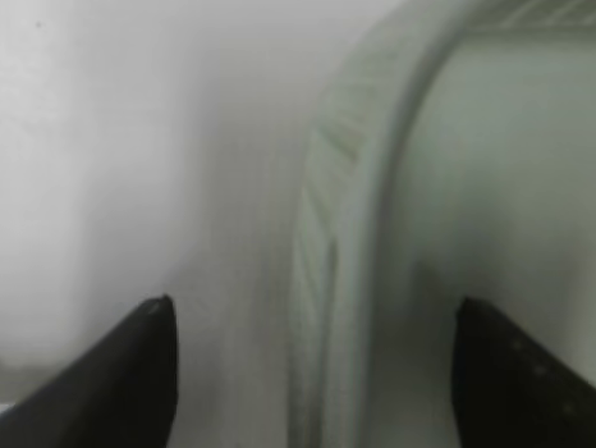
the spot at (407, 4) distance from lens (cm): 14.5
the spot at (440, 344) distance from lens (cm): 16.1
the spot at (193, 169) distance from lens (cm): 14.3
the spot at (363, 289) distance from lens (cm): 15.6
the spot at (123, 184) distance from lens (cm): 14.2
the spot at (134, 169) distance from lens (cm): 14.1
